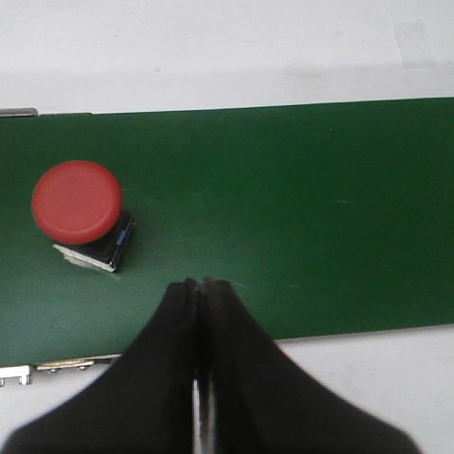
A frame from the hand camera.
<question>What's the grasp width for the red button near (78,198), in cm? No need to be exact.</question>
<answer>Close to 4 cm.</answer>
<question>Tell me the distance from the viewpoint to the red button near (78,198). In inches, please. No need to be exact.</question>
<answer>Depth: 8 in.</answer>
